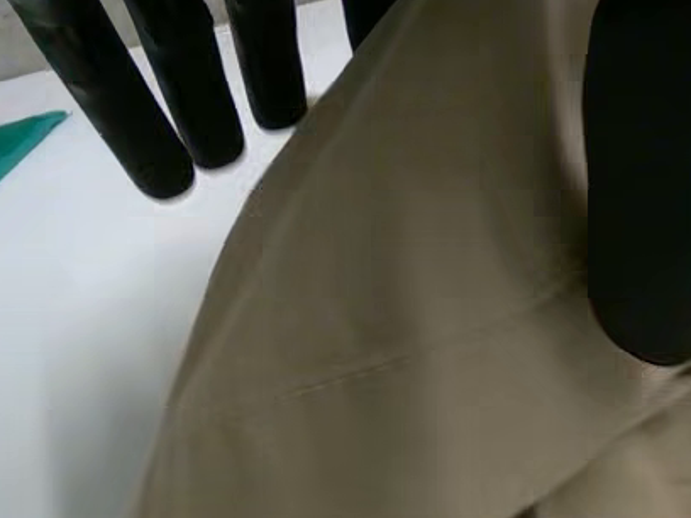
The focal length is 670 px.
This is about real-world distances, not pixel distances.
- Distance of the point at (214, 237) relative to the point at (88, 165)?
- 0.114m.
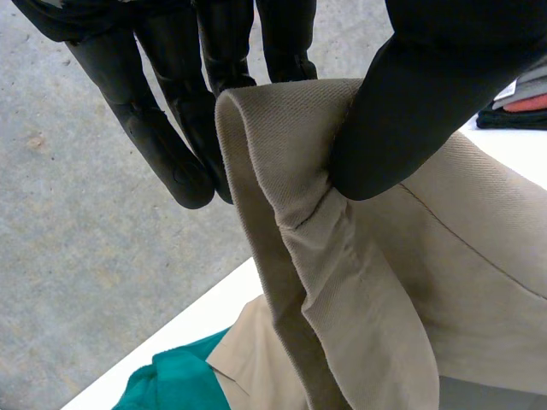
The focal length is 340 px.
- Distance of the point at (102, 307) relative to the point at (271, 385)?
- 0.388m.
